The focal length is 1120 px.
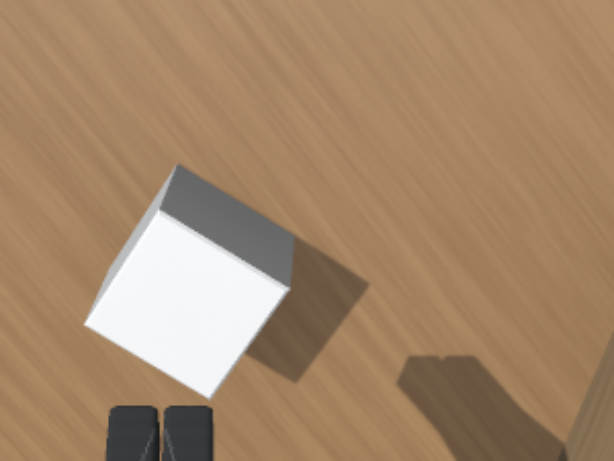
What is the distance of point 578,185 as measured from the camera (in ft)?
0.637

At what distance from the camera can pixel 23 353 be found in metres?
0.210

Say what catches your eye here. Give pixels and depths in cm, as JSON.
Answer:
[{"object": "block", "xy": [195, 283], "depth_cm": 17.8}]

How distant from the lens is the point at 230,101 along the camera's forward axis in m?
0.190

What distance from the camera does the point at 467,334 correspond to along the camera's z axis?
8.10 inches

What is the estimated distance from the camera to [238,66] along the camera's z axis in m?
0.187
